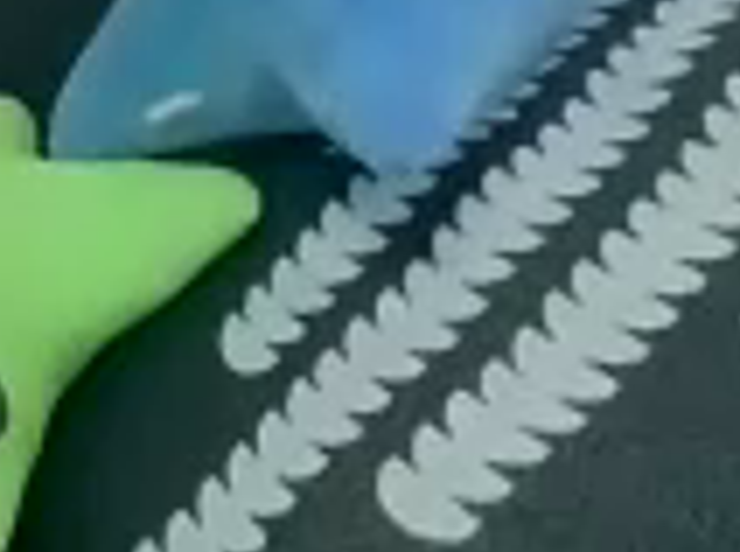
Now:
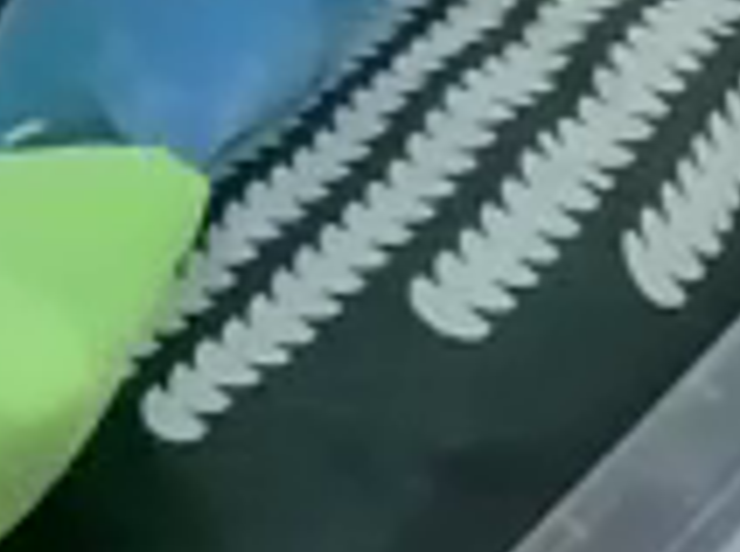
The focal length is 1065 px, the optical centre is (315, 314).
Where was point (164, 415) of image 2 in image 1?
[415, 500]
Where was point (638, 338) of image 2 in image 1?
out of view
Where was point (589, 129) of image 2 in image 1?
out of view
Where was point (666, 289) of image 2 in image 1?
out of view
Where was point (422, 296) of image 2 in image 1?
out of view
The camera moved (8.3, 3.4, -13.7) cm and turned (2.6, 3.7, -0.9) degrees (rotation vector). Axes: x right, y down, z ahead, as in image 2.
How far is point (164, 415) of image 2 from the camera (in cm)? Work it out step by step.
Match in image 1: (415, 500)
Lens distortion: small
Without the rotation = (415, 500) rotated by (-2.6, -3.7, 0.9) degrees = (343, 550)
Parallax in x = 343 - 164 = 179 px
Pixels from centre = 343 - 315 = 28 px
Depth = (focal length · move right - pixels from centre · move ahead) / parallax = (1065 · 8.3 - 28 · (-13.7)) / 179 = (8839.5 - (-383.6)) / 179 = 9223.1 / 179 = 51.5 cm
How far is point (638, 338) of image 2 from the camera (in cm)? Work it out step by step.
Match in image 1: out of view, so can't triangulate
Depth ≈ 50.2 cm
